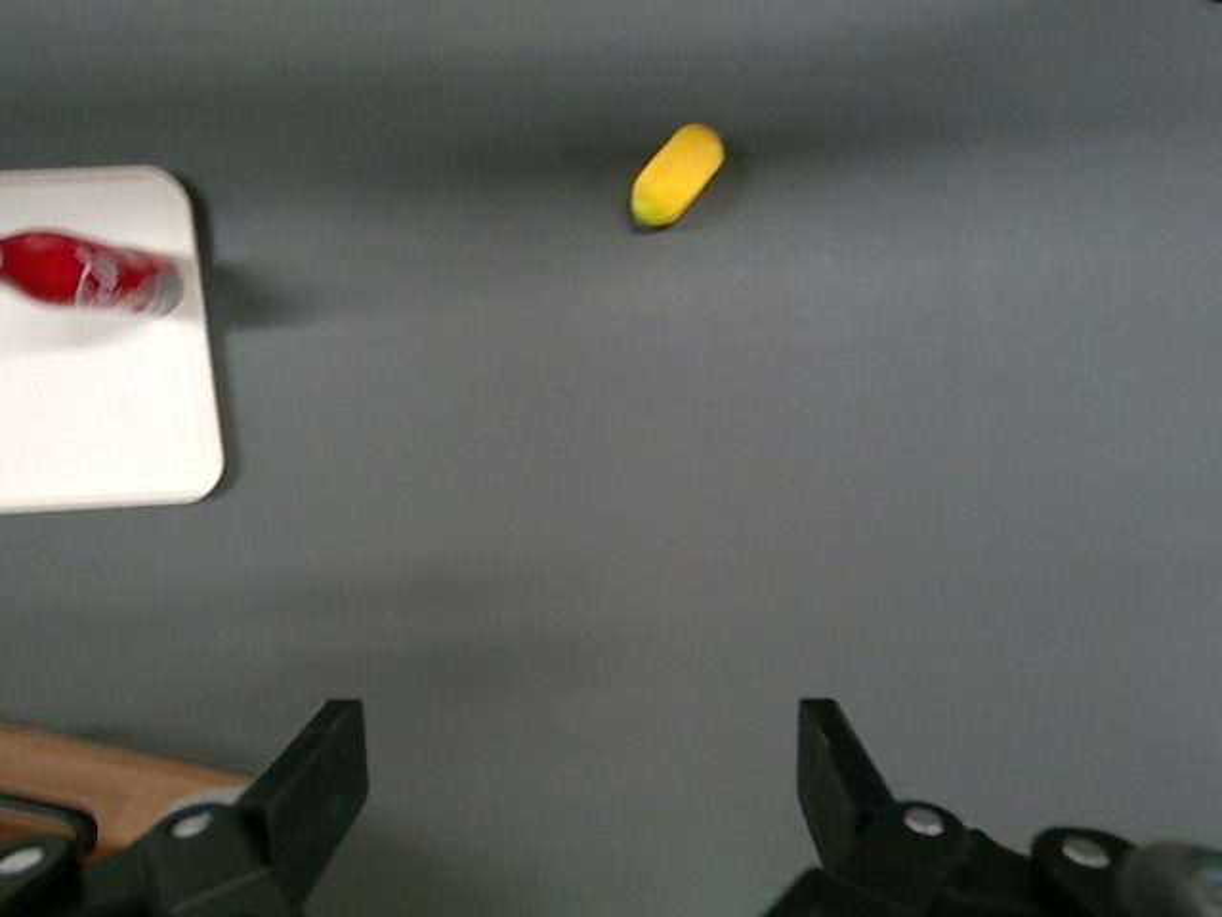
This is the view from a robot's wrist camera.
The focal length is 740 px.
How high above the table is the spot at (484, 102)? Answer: approximately 0.0 centimetres
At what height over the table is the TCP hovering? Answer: approximately 47.5 centimetres
